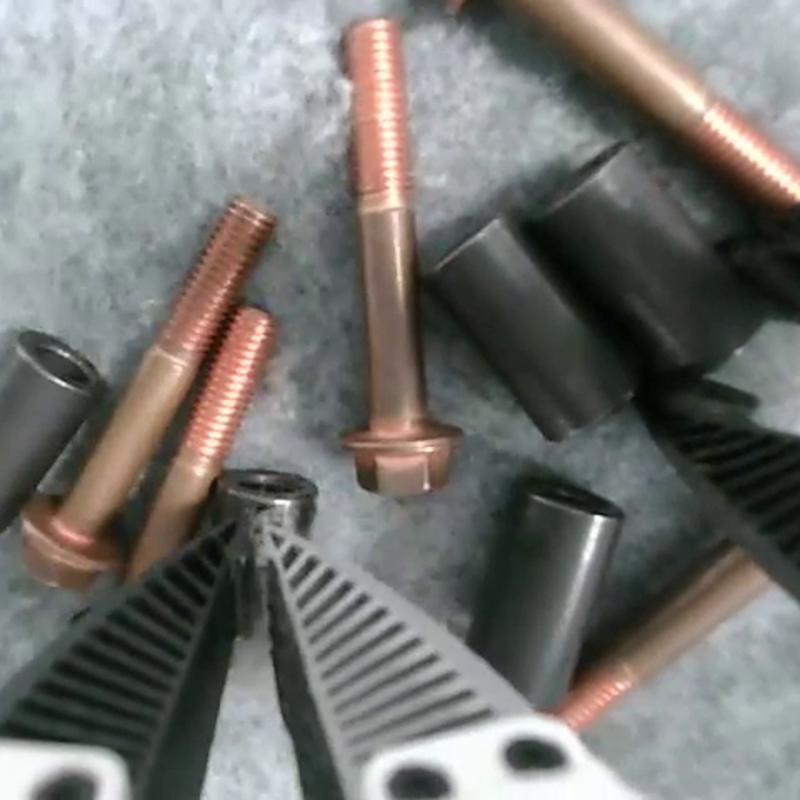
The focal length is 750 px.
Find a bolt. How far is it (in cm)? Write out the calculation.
Position in the image: (402, 450)
Edges: (401, 495), (403, 47)
Size in the image = √((403 - 401)² + (495 - 47)²) = 448 px
Actual size ≈ 7.3 cm
Depth = focal length · actual size / size in the image = 750 · 7.3 / 448 = 12.2 cm
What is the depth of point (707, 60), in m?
0.117
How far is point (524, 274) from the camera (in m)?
0.115
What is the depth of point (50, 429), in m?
0.128
